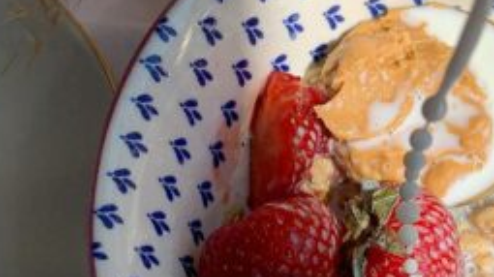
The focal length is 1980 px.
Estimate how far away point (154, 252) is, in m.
0.41
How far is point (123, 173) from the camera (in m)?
0.41
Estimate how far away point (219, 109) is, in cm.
44.0
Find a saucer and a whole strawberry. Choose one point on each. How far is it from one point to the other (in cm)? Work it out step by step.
Saucer: at (12, 196), depth: about 45.7 cm
Whole strawberry: at (270, 248), depth: about 41.7 cm
Difference across the image: about 6.4 cm
Depth difference = 45.7 - 41.7 = 4.0 cm
Distance = sqrt(difference across the image^2 + depth difference^2) = sqrt(6.4^2 + 4.0^2) = 7.5 cm
